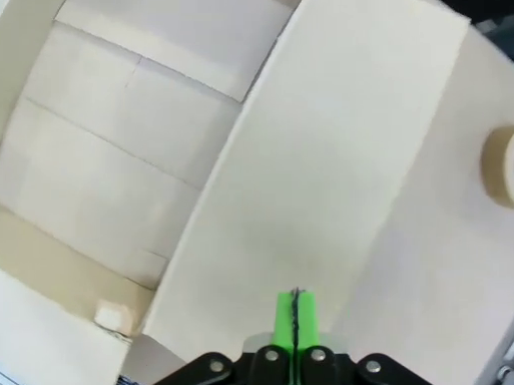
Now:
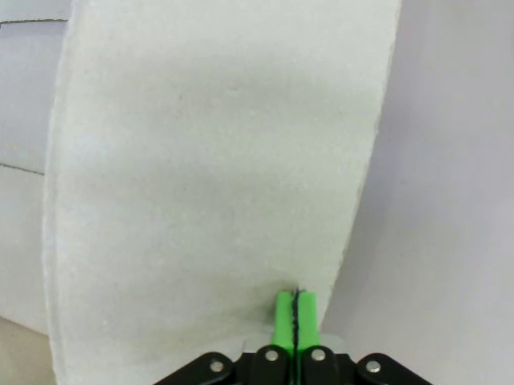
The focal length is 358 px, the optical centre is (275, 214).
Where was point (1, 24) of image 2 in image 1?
[142, 57]
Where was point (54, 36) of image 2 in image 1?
[180, 84]
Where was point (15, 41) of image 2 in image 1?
[151, 74]
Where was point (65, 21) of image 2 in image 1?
[189, 77]
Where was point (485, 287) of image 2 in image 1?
[390, 302]
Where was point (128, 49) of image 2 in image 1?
[260, 134]
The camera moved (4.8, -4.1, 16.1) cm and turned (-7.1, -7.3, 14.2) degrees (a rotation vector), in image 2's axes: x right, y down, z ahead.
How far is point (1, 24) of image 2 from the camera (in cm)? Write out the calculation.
In image 1: (142, 57)
Lens distortion: too large to triangulate
Depth by eye: about 16.7 cm
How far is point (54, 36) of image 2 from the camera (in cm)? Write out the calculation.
In image 1: (180, 84)
Lens distortion: too large to triangulate
Depth by eye: about 17.4 cm
